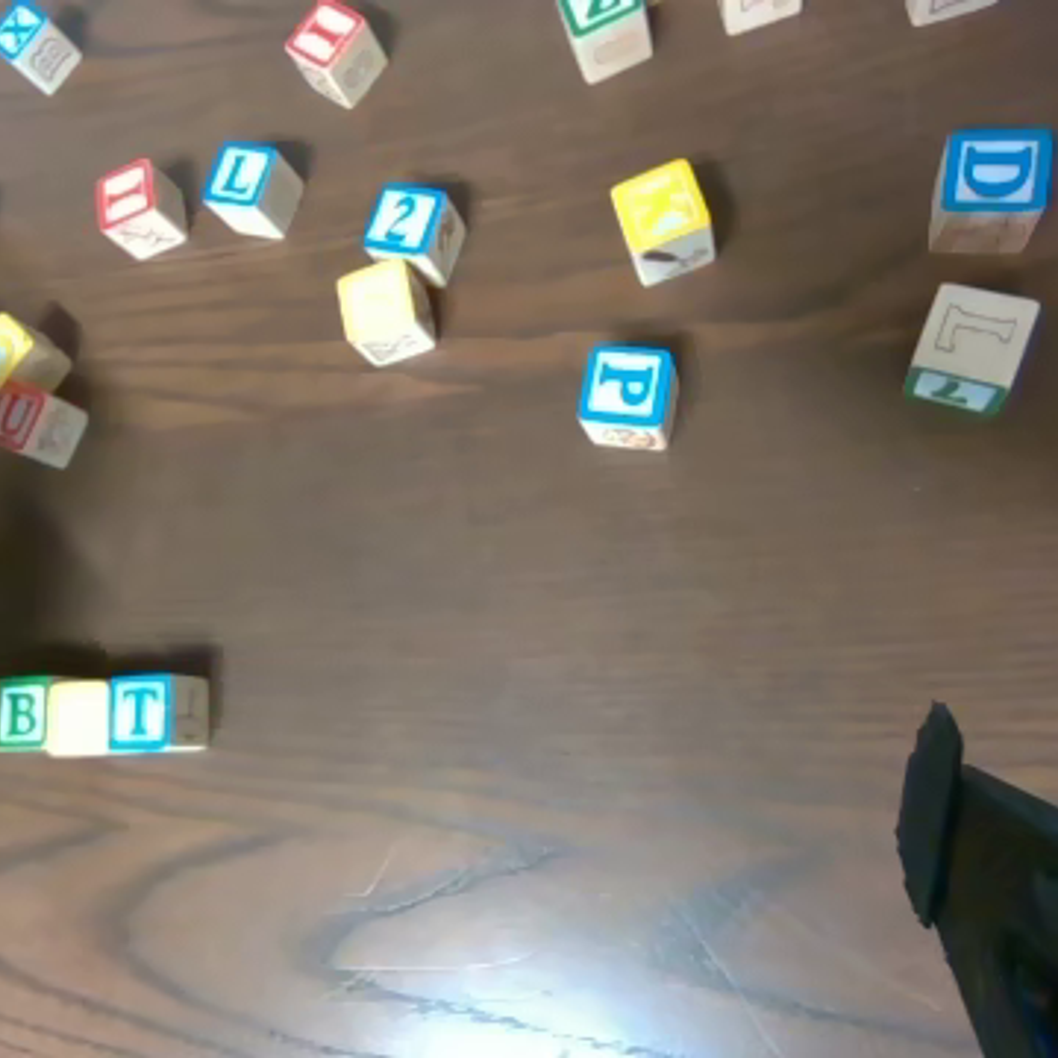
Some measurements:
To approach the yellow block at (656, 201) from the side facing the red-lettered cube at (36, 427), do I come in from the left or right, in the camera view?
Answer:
left
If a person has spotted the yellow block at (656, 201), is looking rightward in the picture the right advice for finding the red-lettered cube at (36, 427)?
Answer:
no
